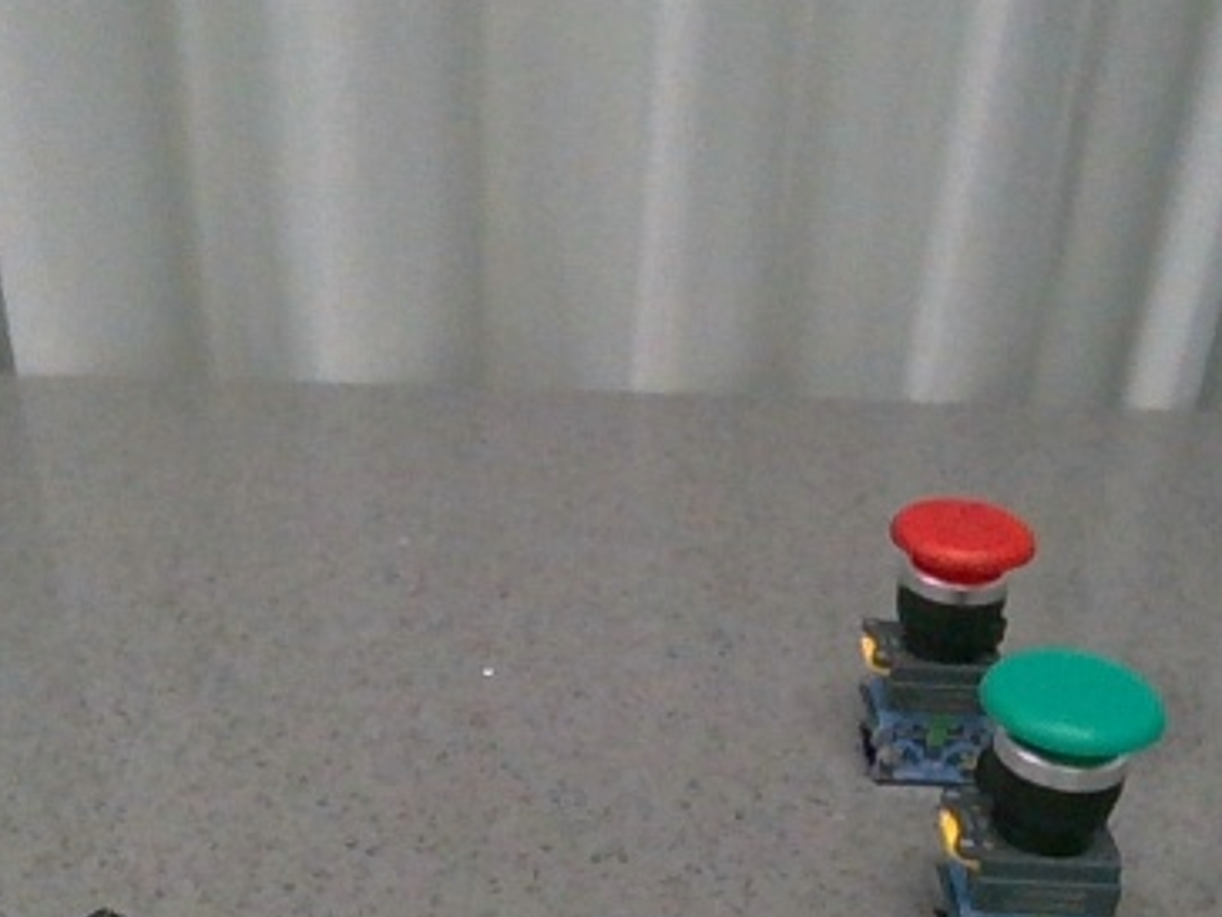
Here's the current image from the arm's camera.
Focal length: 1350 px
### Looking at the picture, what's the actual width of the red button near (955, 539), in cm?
About 3.5 centimetres.

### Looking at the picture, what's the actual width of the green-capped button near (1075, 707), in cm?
About 3.5 centimetres.

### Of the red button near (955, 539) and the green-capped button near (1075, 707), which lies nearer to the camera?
The closer one is the green-capped button.

